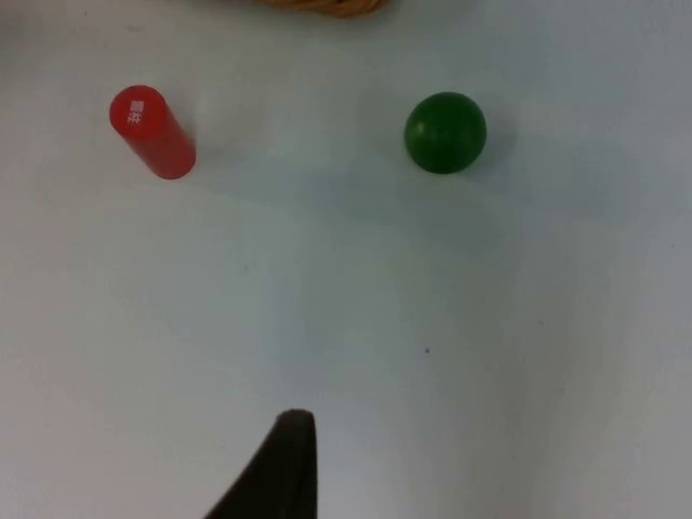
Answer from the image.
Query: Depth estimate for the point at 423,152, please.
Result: 361 mm
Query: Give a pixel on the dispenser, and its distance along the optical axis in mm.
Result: Can't see any dispenser
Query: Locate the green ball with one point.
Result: 444,132
